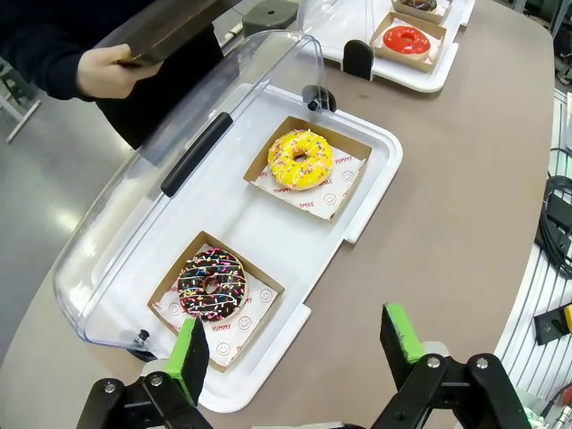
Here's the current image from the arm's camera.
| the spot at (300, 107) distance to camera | 497mm |
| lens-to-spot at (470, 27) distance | 573mm |
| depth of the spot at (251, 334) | 384mm |
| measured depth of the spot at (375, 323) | 387mm |
